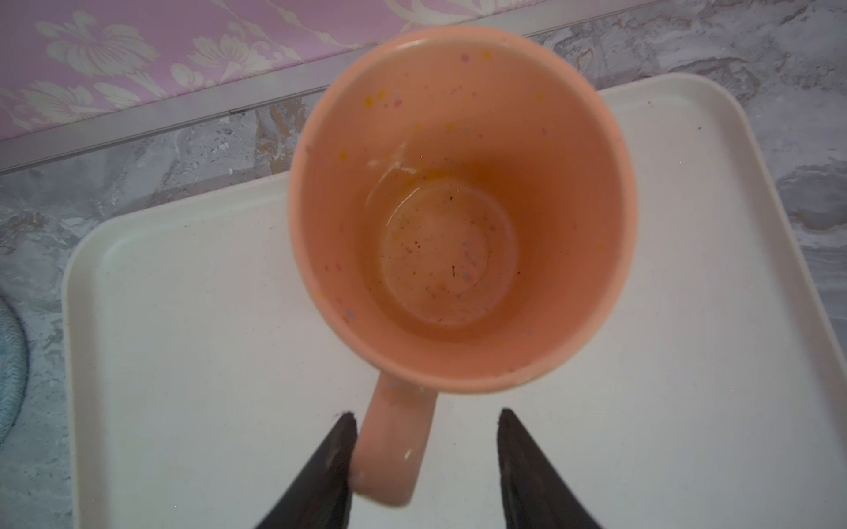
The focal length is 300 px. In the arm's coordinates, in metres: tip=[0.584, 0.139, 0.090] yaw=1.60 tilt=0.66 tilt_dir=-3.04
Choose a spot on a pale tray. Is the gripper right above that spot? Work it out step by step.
Pale tray: pixel (206, 343)
Spot straight below the gripper: (422, 427)
Gap right in the image ≈ -0.124 m
Gap up in the image ≈ 0.020 m
Image right, in the arm's axes = (cos(yaw), sin(yaw)) = (cos(1.60), sin(1.60)) = (-0.029, 1.000)
Image up, in the arm's axes = (-sin(yaw), cos(yaw)) = (-1.000, -0.029)
Move = gap right × image right + gap up × image up = -0.124 × (-0.029, 1.000) + 0.020 × (-1.000, -0.029) = (-0.016, -0.125) m
Goal = tip + move = (0.584, 0.139) + (-0.016, -0.125) = (0.568, 0.014) m
Length of the move = √((-0.016)² + (-0.125)²) = 0.126 m
Lined up (within 0.02 m)? 0.126 ≥ 0.02, so no
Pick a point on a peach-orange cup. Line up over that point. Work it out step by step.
Peach-orange cup: pixel (462, 206)
Spot straight below the gripper: (422, 427)
Gap right in the image ≈ 0.019 m
Gap up in the image ≈ 0.086 m
Image right, in the arm's axes = (cos(yaw), sin(yaw)) = (cos(1.60), sin(1.60)) = (-0.029, 1.000)
Image up, in the arm's axes = (-sin(yaw), cos(yaw)) = (-1.000, -0.029)
Move = gap right × image right + gap up × image up = 0.019 × (-0.029, 1.000) + 0.086 × (-1.000, -0.029) = (-0.087, 0.017) m
Goal = tip + move = (0.584, 0.139) + (-0.087, 0.017) = (0.497, 0.156) m
Length of the move = √((-0.087)² + 0.017²) = 0.089 m
Lined up to begin with (within 0.02 m)? 0.089 ≥ 0.02, so no
